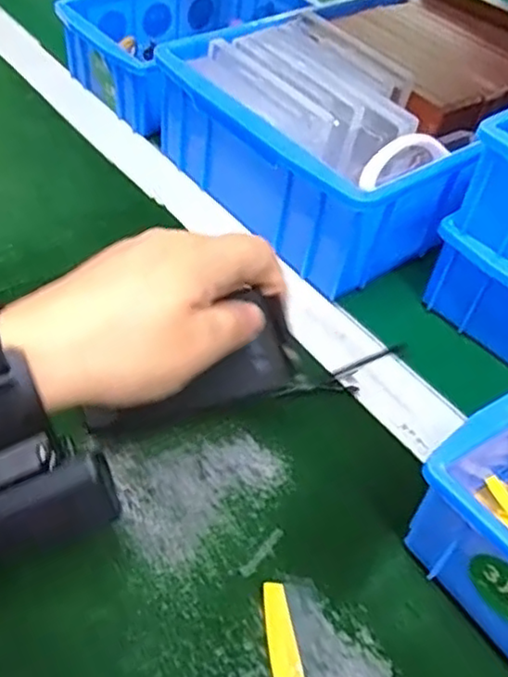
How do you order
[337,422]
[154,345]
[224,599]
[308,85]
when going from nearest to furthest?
[154,345], [224,599], [337,422], [308,85]

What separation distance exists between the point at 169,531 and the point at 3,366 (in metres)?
0.12

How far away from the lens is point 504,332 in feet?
1.31

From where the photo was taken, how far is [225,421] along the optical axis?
13.60 inches

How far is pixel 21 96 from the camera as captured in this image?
535 mm

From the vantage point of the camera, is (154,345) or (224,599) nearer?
(154,345)

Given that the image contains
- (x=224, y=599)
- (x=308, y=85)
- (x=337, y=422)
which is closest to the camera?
(x=224, y=599)

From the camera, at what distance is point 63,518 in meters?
0.25

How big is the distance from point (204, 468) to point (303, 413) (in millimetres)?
63

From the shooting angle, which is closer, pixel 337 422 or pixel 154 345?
pixel 154 345

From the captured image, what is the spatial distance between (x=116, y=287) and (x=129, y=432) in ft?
0.35

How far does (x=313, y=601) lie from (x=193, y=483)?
0.07 metres

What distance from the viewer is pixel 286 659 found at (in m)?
0.27

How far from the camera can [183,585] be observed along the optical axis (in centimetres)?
28.4

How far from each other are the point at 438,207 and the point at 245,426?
18.3cm

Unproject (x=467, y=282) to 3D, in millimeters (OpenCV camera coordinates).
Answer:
(118, -32, 393)

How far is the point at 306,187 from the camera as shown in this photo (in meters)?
0.38

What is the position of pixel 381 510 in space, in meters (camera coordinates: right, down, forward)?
(0.059, 0.081, 0.324)

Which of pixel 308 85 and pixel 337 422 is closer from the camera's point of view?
pixel 337 422

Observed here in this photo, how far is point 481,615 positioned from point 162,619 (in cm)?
13.1

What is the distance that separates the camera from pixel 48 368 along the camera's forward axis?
0.22 m

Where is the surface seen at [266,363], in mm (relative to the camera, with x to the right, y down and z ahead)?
(4, 11, 302)

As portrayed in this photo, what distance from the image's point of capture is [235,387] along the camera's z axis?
30.4 centimetres
